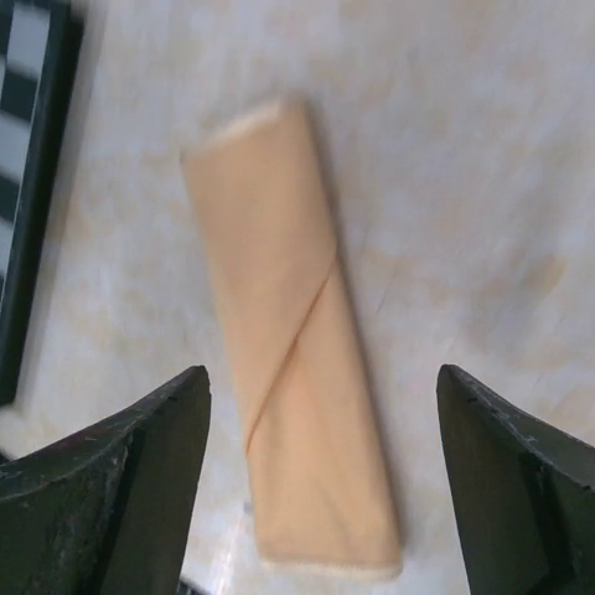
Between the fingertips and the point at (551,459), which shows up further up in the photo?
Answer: The fingertips
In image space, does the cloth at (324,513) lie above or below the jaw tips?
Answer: Below
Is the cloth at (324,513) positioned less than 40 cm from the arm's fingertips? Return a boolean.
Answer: True
